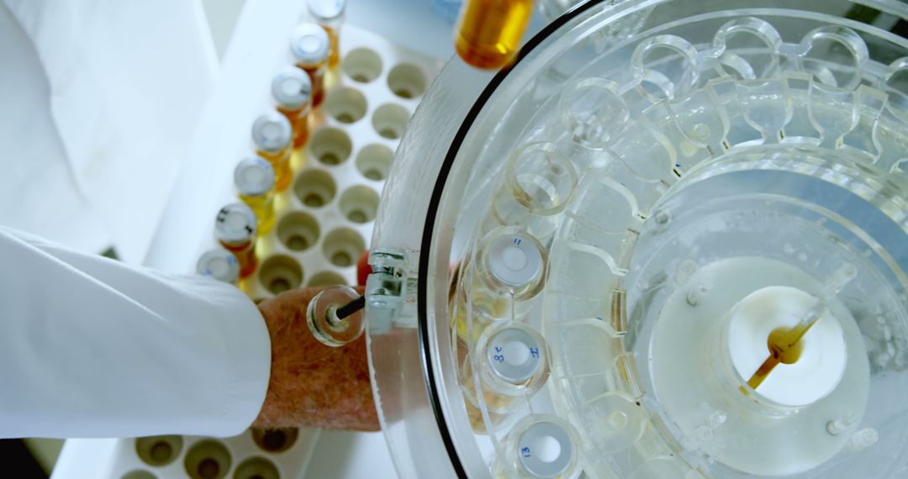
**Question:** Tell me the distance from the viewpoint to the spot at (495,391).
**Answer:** It's 46.7 centimeters away.

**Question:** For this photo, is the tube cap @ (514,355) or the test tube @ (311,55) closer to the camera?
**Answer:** The tube cap, it seems.

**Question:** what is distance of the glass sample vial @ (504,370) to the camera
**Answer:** That's 45.4 centimeters.

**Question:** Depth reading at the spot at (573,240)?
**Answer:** I'd say 48.9 centimeters.

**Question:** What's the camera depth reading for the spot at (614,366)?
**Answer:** I'd estimate 47.4 centimeters.

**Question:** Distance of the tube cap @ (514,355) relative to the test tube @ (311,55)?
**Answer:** 24.5 centimeters

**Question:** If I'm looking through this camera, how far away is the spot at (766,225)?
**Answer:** Depth: 52.1 centimeters.

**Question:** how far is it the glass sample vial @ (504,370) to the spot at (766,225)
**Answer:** Roughly 14.4 centimeters.

